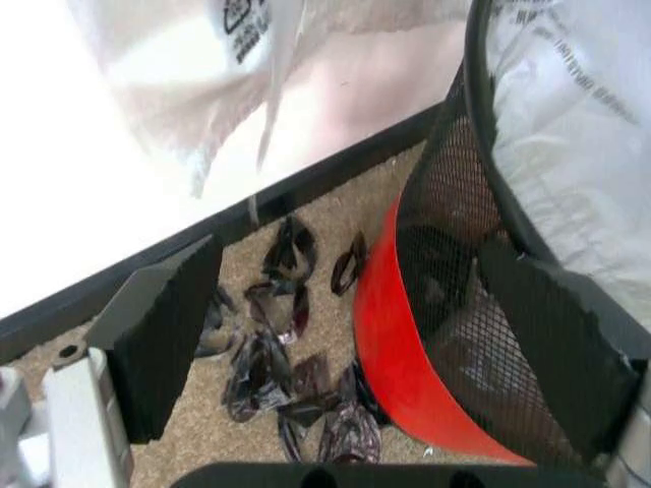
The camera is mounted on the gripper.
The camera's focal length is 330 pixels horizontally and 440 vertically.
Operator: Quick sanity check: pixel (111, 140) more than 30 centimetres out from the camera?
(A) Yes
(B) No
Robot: B
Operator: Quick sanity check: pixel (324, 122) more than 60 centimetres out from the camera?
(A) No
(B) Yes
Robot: A
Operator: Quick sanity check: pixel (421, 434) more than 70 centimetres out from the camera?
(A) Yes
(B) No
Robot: B
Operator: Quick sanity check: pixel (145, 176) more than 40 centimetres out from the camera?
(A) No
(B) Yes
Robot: A
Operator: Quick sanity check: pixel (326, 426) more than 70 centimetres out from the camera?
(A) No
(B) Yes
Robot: A
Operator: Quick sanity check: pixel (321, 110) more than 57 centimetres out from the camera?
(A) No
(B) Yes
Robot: A
